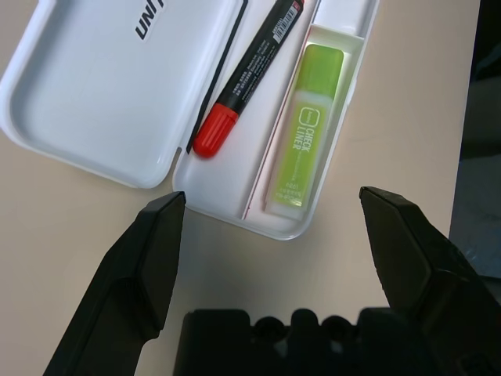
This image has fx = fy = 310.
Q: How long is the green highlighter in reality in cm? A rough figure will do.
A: 11 cm
